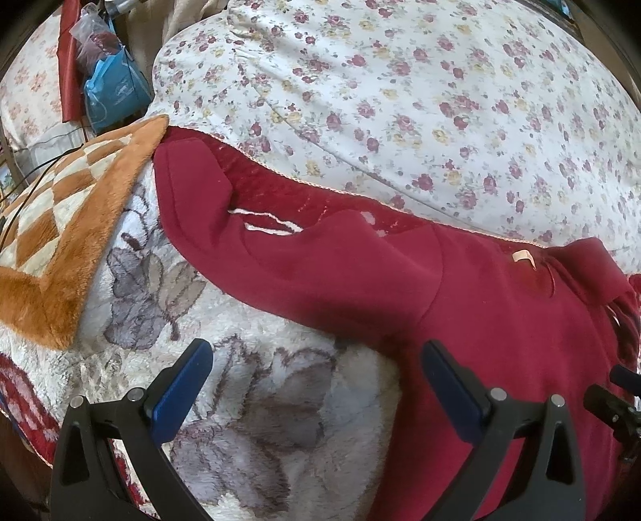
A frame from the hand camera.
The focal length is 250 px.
the point at (249, 248) range from camera ... 26.3 centimetres.
estimated 3D distance, the point at (224, 305) to the point at (190, 316) ... 3.5 centimetres.
the point at (224, 305) depth ... 21.7 centimetres.
distance from camera to the point at (190, 316) ... 20.5 centimetres.
which farther the point at (215, 68) vs the point at (285, 346) ... The point at (215, 68).
